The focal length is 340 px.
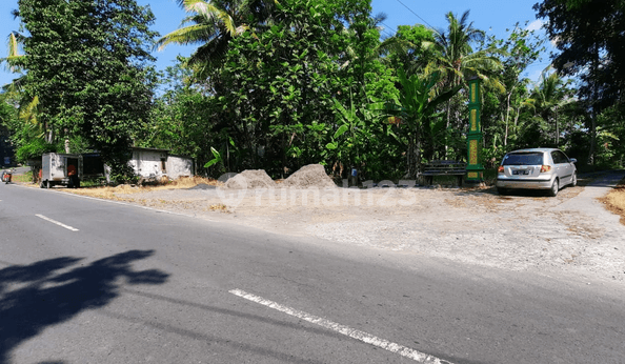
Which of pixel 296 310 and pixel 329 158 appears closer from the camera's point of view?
pixel 296 310

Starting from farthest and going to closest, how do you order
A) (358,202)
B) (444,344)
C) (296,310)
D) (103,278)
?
(358,202) → (103,278) → (296,310) → (444,344)

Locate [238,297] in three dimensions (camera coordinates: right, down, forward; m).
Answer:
(-0.79, 1.23, 3.59)

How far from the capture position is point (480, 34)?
2752cm

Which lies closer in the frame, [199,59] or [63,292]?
[63,292]

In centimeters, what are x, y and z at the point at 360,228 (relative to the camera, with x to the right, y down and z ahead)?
(106, 103, 743)

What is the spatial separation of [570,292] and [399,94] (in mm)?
16295

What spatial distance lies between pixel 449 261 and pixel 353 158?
14.7m

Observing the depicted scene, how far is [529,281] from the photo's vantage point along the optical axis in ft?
13.5

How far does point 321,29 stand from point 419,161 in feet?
31.1

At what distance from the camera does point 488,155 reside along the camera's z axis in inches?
1009

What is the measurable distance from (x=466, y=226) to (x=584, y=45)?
1533 cm

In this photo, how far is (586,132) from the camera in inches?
1363

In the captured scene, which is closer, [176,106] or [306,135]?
[306,135]

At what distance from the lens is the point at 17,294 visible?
148 inches

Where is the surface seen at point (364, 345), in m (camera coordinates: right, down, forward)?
(0.41, 1.30, 2.64)

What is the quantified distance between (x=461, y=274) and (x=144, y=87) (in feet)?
72.0

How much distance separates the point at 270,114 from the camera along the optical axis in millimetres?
19593

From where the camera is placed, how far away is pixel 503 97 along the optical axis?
111 ft

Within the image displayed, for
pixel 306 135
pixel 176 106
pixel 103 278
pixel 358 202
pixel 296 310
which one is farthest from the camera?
pixel 176 106

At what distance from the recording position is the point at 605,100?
58.3 ft

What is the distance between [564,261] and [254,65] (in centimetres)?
1797

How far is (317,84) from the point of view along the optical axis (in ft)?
63.0
